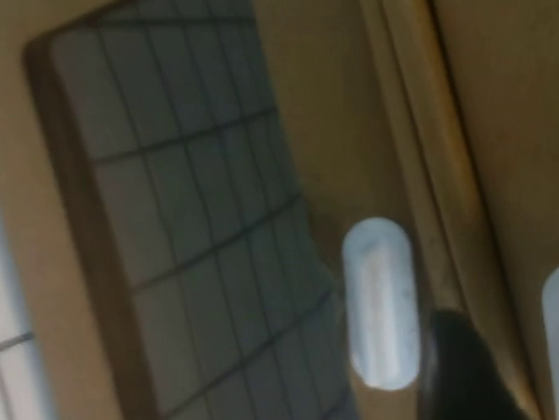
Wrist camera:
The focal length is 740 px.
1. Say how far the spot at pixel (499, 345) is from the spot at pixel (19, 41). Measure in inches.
Just about 6.3in.
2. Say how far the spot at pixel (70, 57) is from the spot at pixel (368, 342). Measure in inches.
Just about 5.0in.
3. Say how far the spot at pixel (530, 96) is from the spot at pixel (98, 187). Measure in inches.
Just about 5.5in.
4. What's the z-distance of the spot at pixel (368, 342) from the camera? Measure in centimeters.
I'd say 17.3cm.
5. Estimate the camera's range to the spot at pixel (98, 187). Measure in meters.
0.237m.
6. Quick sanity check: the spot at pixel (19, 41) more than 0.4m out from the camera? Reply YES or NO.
NO
